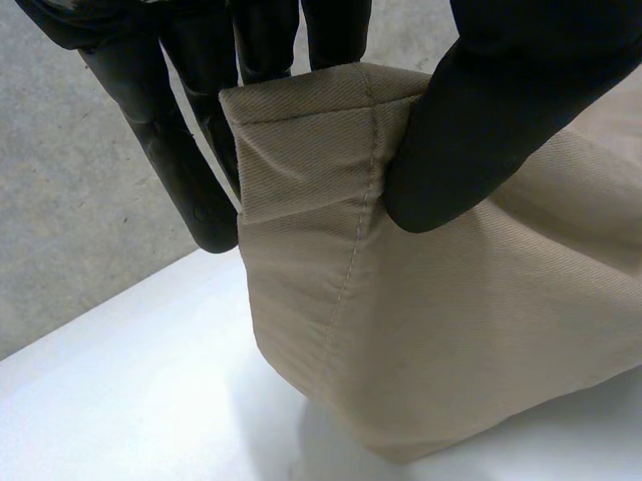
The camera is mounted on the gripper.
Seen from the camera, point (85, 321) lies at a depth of 0.60 m.
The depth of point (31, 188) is 0.57 m.
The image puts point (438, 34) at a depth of 0.78 m.
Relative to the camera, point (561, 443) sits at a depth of 0.18 m.
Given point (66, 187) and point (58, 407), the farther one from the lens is point (66, 187).
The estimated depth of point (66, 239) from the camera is 0.60 m.
